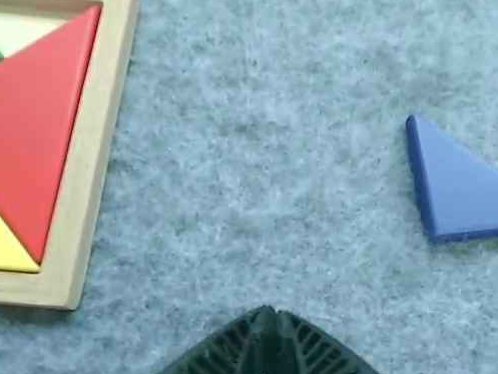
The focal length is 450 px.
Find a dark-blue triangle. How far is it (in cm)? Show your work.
Pixel: (467, 202)
Opposite edges: (438, 242), (491, 165)
Span in pixels = sqrt((491 - 438)^2 + (242 - 165)^2) = 93 px
True span ≈ 3.4 cm
Depth = focal length * true span / span in pixels = 450 * 3.4 / 93 = 16.5 cm
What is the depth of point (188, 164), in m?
0.159
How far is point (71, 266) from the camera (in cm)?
13.9
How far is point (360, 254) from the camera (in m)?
0.155
